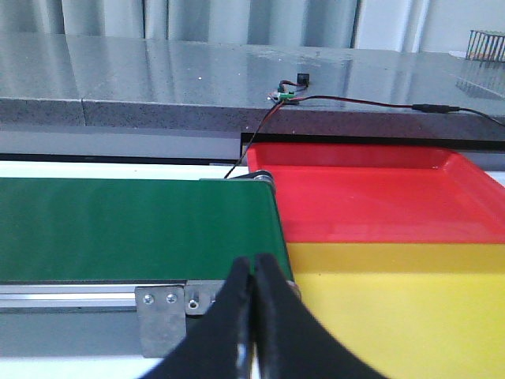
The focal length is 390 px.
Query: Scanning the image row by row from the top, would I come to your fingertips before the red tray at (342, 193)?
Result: no
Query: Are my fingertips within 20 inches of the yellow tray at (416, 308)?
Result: yes
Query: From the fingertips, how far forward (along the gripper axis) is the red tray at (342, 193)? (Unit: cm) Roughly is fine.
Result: about 39 centimeters
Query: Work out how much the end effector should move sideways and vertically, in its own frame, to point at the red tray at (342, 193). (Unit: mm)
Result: right by 126 millimeters, down by 131 millimeters
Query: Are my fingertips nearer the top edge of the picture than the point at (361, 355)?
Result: yes
